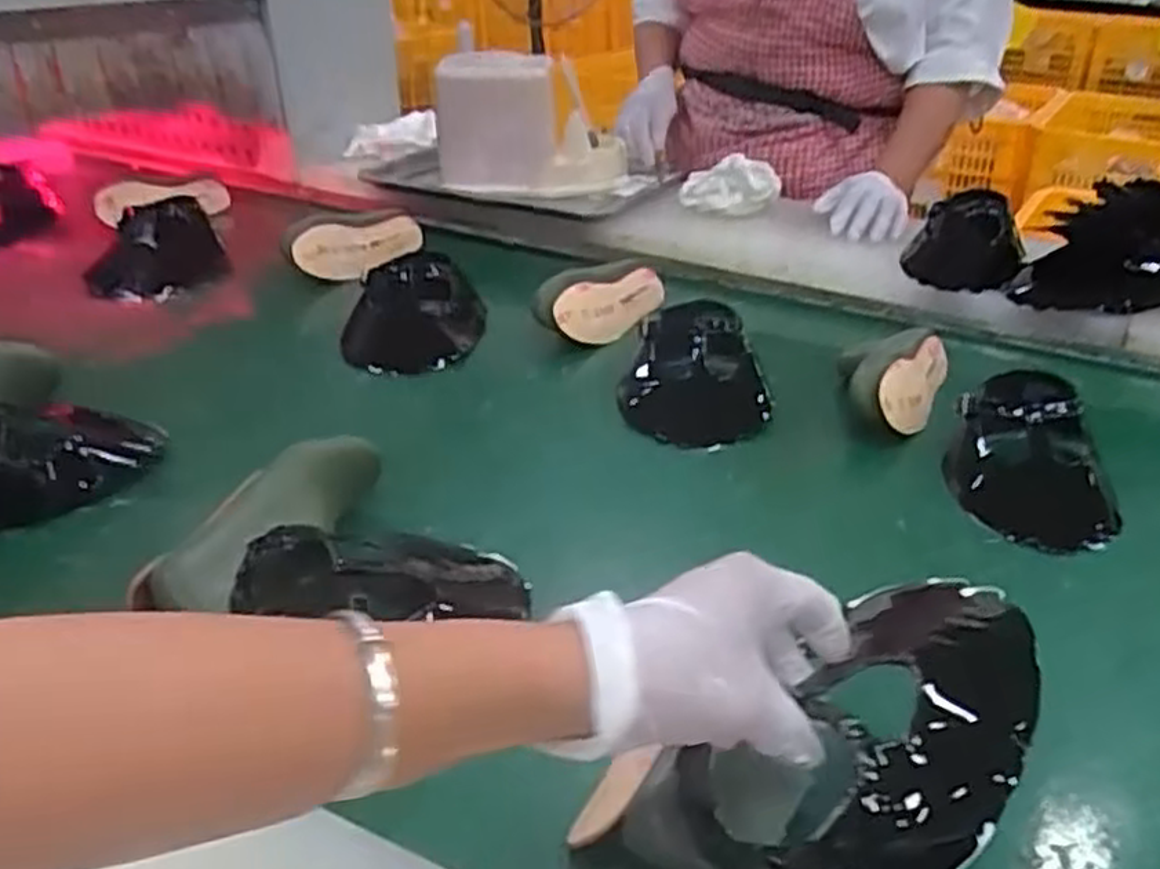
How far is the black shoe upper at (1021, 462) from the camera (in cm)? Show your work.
Edges: (1037, 369), (1037, 551)
Physical size ≈ 14.5 cm
Size in pixels = 551 − 369 = 182 px
Focal length ≈ 980 px
Distance = focal length × physical size ÷ size in pixels = 980 × 14.5 ÷ 182 = 78.1 cm
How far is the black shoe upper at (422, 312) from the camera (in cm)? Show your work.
Edges: (342, 328), (486, 328)
Physical size ≈ 14.9 cm
Size in pixels = 486 − 342 = 144 px
Distance = focal length × physical size ÷ size in pixels = 980 × 14.9 ÷ 144 = 101.4 cm
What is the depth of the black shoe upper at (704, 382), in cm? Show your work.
Edges: (616, 397), (771, 397)
Physical size ≈ 14.2 cm
Size in pixels = 771 − 616 = 155 px
Distance = focal length × physical size ÷ size in pixels = 980 × 14.2 ÷ 155 = 89.8 cm
